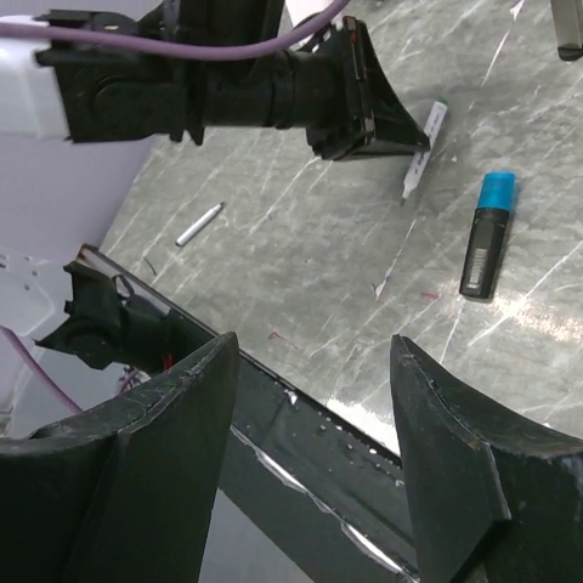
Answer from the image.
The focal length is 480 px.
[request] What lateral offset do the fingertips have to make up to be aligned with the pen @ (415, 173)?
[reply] right by 84 millimeters
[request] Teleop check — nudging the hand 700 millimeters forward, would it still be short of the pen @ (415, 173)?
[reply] no
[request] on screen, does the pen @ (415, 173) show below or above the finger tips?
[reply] above
